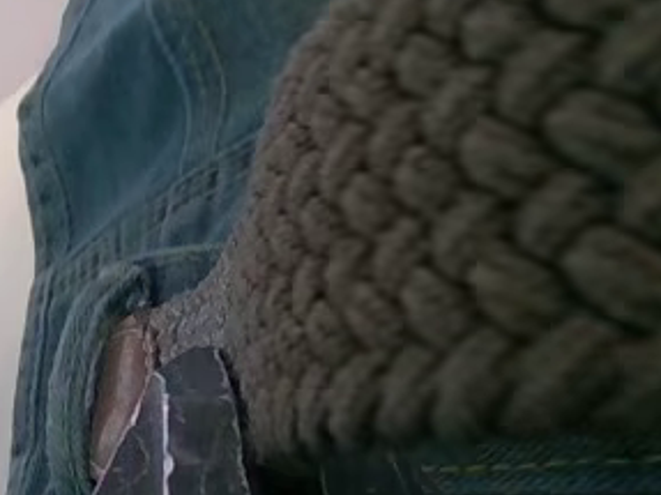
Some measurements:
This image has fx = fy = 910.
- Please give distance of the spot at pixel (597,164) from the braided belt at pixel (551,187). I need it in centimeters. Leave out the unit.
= 0.3
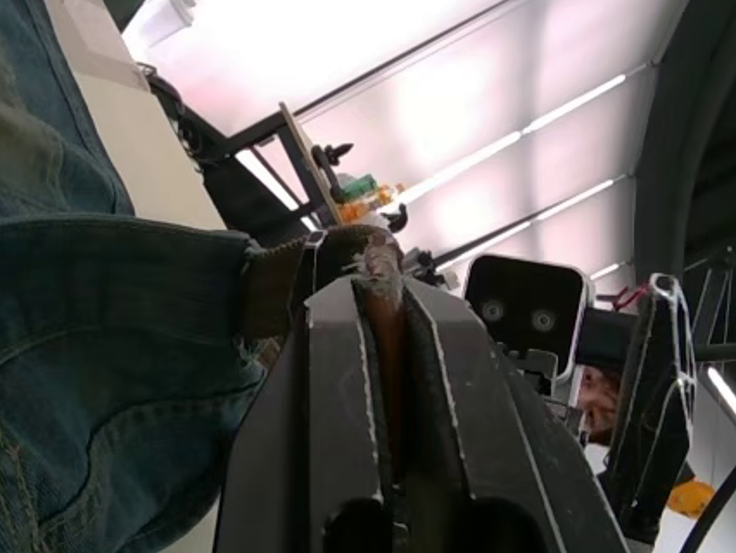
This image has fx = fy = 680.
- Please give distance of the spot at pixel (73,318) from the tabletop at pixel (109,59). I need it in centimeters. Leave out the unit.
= 42.4
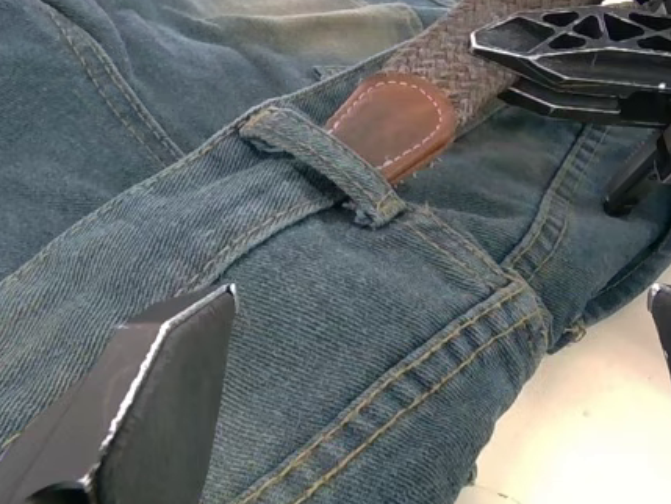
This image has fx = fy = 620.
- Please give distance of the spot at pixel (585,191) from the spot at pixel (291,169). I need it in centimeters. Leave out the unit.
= 12.0
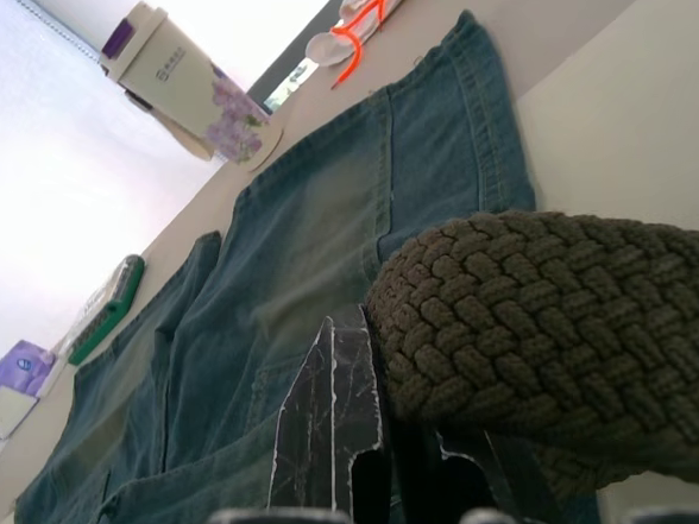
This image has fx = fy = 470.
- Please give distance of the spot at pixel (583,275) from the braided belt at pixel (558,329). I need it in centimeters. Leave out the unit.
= 1.0
